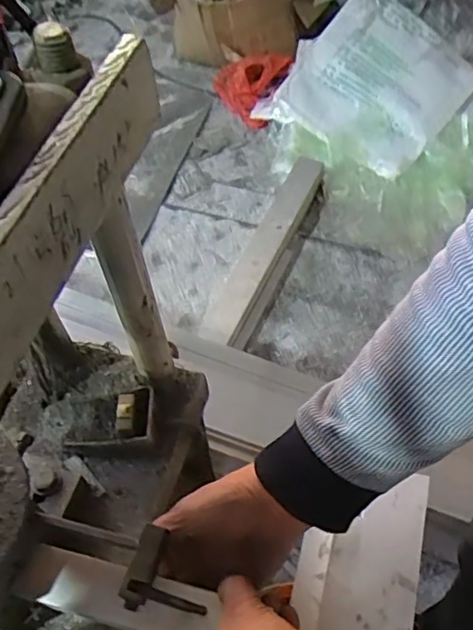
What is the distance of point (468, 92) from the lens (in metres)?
1.84

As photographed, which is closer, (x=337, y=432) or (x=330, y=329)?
(x=337, y=432)

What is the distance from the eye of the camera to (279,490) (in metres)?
0.43

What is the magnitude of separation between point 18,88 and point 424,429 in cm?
29.1

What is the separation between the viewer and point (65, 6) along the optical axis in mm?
2284

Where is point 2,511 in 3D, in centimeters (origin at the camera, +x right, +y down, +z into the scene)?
(-14.3, 12.3, 36.0)

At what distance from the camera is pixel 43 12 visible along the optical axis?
2218 millimetres

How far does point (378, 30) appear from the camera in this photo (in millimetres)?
1872

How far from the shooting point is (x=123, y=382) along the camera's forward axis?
22.97 inches

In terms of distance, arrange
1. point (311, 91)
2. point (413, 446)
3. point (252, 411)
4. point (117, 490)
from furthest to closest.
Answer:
point (311, 91) > point (252, 411) > point (117, 490) > point (413, 446)

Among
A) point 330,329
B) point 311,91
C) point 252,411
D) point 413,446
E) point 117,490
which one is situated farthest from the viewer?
point 311,91

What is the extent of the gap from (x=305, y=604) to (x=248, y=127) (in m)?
1.52

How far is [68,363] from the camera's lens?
597 millimetres

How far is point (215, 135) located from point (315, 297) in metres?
0.66

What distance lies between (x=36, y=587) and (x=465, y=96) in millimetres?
1849

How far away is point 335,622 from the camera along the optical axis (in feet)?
2.17

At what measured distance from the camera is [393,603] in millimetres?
668

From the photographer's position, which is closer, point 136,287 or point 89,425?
point 136,287

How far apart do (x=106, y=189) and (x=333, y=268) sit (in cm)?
130.3

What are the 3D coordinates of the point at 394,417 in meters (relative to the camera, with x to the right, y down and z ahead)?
(0.105, 0.069, 0.374)

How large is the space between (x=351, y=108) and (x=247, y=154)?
33.6 cm

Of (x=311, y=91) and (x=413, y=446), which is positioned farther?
(x=311, y=91)

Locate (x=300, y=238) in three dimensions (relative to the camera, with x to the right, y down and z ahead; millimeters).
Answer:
(179, -194, 1635)
